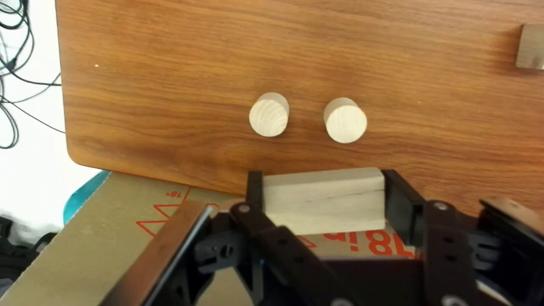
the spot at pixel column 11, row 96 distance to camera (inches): 47.3
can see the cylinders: Yes.
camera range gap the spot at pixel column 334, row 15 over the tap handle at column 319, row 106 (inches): Not in this picture.
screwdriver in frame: No.
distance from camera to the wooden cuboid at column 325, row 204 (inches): 6.1
